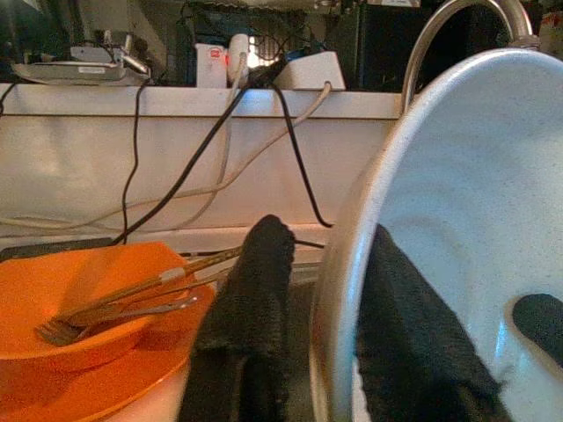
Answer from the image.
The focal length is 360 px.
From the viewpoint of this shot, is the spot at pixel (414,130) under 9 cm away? Yes
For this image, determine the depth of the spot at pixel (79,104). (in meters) 0.448 m
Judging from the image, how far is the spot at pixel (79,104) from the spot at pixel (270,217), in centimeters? 45.4 cm
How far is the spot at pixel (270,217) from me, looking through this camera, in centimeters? 10.1 cm
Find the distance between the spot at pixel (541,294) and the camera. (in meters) 0.151 m
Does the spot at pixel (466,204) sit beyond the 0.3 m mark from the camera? No
